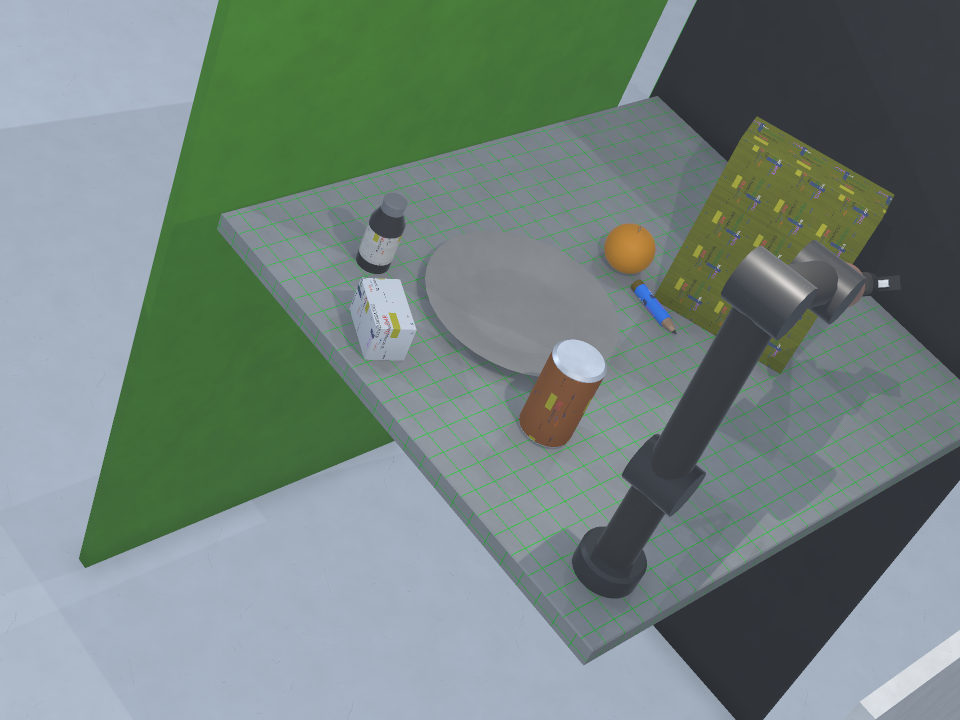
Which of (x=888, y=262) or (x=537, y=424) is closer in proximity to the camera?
(x=537, y=424)

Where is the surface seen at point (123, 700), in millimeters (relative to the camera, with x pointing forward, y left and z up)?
(2407, 533, -509)

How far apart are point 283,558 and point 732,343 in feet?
4.510

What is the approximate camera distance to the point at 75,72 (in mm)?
3386

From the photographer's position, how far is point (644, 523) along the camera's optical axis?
66.14 inches

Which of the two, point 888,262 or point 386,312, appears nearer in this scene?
point 386,312

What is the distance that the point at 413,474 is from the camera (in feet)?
9.541

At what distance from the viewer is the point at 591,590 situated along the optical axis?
5.711 ft

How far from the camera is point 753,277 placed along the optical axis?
4.680 feet

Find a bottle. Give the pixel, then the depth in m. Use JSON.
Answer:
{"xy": [382, 235], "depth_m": 1.947}

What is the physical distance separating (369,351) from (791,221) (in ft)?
1.797

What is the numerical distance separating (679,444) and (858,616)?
157.3cm

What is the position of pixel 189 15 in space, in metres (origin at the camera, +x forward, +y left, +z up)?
(3.656, 0.660, 0.783)

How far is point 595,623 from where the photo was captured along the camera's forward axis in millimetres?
1718

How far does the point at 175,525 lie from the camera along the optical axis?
2.638m

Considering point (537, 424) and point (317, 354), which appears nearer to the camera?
point (537, 424)

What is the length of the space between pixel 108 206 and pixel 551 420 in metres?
1.568

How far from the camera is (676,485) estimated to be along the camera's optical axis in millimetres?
1626
